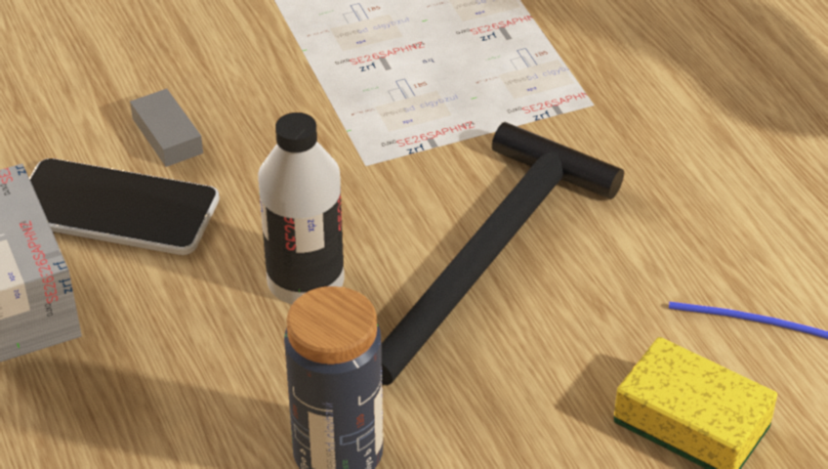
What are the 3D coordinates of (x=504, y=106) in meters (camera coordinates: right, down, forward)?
(0.078, -0.110, 1.567)

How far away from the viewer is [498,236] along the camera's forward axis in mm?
1423

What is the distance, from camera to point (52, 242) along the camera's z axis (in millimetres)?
1348

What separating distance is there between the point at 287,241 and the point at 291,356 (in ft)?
0.57

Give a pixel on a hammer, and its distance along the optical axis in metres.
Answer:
(496, 234), 1.424 metres

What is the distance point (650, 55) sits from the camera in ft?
5.30

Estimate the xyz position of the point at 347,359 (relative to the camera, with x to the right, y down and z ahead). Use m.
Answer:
(-0.044, 0.081, 1.186)

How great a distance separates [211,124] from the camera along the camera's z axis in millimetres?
1552

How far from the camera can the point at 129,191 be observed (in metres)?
1.48

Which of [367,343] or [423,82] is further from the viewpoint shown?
[423,82]

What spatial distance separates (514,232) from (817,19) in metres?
0.41

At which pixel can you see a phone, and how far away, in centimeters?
(123, 205), 147.0 centimeters

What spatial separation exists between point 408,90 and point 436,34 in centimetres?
8.1

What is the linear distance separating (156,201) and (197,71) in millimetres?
175

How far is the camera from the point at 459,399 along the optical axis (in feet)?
4.38

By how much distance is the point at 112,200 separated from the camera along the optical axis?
4.835 ft

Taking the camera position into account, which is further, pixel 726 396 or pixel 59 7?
pixel 59 7

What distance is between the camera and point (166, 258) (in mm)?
1439

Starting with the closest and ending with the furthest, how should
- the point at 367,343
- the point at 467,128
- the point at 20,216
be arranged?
the point at 367,343, the point at 20,216, the point at 467,128
